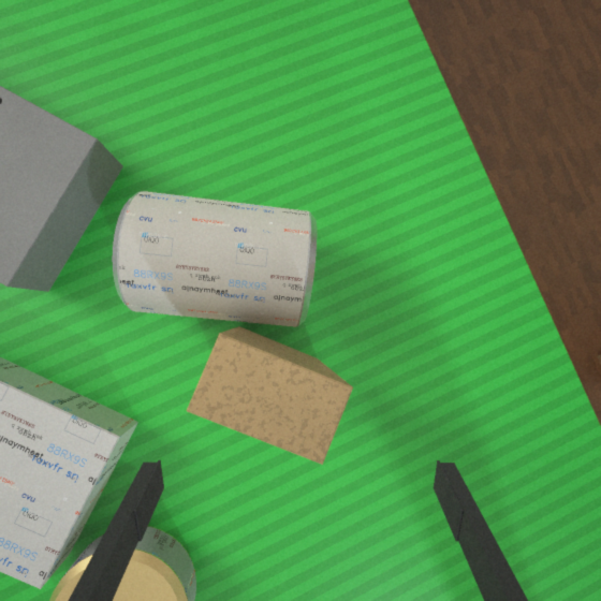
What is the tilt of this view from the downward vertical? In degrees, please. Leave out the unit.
6
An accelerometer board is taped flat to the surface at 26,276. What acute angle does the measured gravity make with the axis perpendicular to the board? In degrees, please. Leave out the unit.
90
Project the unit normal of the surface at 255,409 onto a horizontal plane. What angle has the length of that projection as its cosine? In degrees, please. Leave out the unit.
90
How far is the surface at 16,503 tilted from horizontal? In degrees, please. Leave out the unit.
0
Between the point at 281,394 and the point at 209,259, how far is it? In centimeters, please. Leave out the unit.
8.7
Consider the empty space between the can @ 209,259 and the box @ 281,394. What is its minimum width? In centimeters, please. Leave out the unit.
0.4
